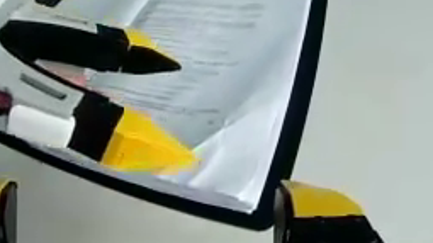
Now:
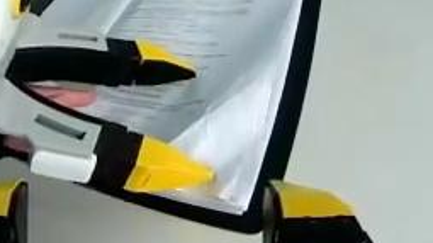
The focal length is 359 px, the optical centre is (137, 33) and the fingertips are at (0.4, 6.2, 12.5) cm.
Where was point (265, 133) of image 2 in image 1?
[272, 140]
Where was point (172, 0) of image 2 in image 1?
[183, 11]
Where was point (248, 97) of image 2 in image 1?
[258, 106]
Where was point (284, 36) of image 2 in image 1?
[290, 50]
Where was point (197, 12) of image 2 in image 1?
[207, 23]
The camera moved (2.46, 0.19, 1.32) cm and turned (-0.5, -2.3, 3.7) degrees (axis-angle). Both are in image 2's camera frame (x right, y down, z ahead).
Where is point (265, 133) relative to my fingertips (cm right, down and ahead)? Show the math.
Match in image 1: (272, 140)
Lens distortion: too large to triangulate
Depth by eye ≈ 19.6 cm
Right of the camera ≈ 7.5 cm
Down from the camera ≈ 5.9 cm
Offset = (right, down, depth) − fingertips = (7.5, 5.9, 19.6) − (0.4, 6.2, 12.5) = (7.1, -0.3, 7.1) cm
Between the fingers? no
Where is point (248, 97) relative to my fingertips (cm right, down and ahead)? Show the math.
Match in image 1: (258, 106)
Lens distortion: small
Without the rotation = (258, 106) rotated by (0.5, 2.3, -3.7) degrees = (279, 95)
Parallax in x = 279 − 248 = 31 px
Pixels from centre = 279 − 137 = 142 px
Depth = (focal length × move right − pixels from centre × move ahead) / parallax = (359 × 2.46 − 142 × 1.32) / 31 = (883.14 − 187.44) / 31 = 695.7 / 31 = 22.4 cm
Right of the camera ≈ 7.3 cm
Down from the camera ≈ 4.2 cm
Offset = (right, down, depth) − fingertips = (7.3, 4.2, 22.4) − (0.4, 6.2, 12.5) = (6.9, -2.0, 9.9) cm
Between the fingers? no
